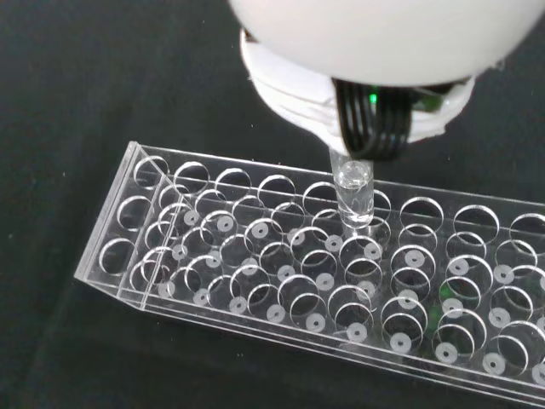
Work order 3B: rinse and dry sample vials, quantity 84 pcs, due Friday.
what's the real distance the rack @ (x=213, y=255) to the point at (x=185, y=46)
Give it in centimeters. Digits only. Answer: 17.4
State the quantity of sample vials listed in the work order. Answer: The work order lists 84 pcs of sample vials.
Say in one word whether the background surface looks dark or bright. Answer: Dark
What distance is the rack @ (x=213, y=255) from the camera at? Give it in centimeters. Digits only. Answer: 32.4
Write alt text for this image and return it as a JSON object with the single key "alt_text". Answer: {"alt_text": "White gripper holding a clear tube at a transparent rack with round holes on a black surface"}
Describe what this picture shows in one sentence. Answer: A white robotic gripper holds a clear tube over a transparent plastic rack with rows of round holes, set on a black surface.
